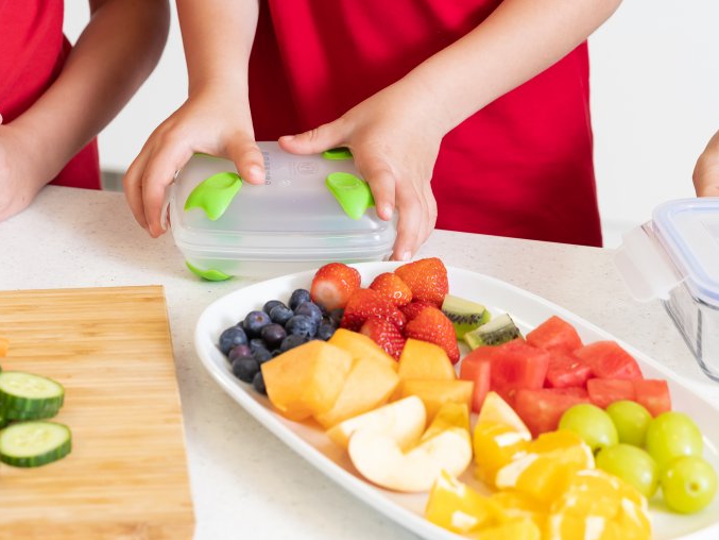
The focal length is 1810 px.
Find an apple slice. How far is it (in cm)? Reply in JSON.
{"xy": [409, 460], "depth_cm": 93.2}
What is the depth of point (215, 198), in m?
1.146
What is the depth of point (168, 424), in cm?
99.2
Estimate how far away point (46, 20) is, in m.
1.437
